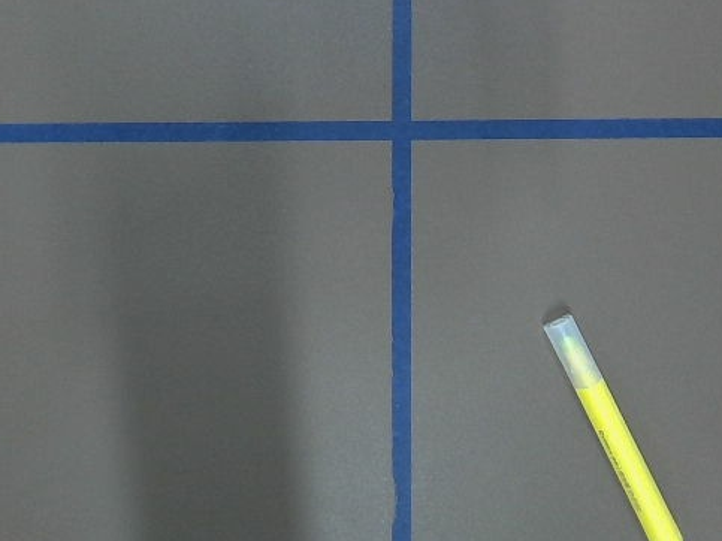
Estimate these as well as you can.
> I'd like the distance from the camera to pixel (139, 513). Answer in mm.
374 millimeters
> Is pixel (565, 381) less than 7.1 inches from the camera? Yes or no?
No
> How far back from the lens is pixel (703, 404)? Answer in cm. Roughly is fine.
37 centimeters
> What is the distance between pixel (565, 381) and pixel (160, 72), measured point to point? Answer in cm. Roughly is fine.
27 centimeters
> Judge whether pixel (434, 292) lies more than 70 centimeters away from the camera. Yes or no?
No
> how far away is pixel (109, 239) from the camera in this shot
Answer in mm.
364 millimeters
